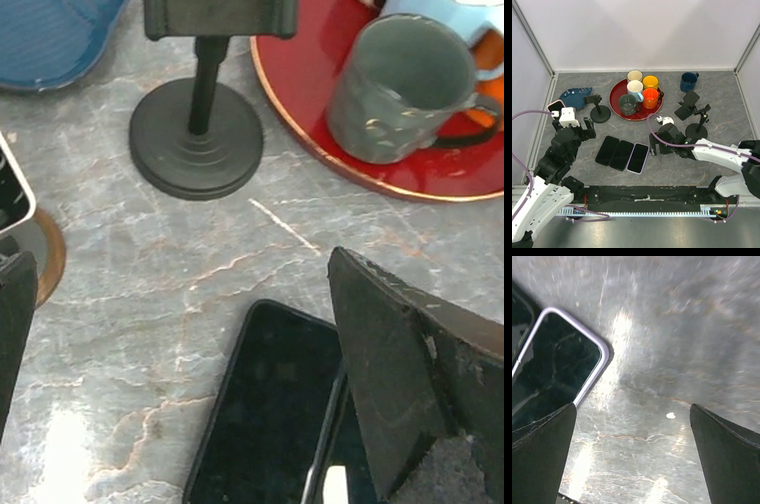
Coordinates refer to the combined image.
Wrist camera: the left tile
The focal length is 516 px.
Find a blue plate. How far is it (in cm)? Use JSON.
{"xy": [30, 1], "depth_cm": 46.4}
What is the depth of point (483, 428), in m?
0.07
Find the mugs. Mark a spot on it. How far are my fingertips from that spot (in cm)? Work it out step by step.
Where the fingertips would meet: pixel (183, 264), depth ~ 14.9 cm
Mugs: pixel (411, 85), depth ~ 42.2 cm
Forward = object depth - fingertip depth = 42.2 - 14.9 = 27.3 cm
Right of the fingertips ~ 18.5 cm
Down from the fingertips ~ -11.3 cm
Total distance = sqrt(forward**2 + right**2 + down**2) = sqrt(27.3**2 + 18.5**2 + (-11.3)**2) = 34.9 cm
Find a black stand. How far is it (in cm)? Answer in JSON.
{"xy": [201, 80], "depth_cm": 34.6}
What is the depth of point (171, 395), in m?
0.35
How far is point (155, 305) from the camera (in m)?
0.37
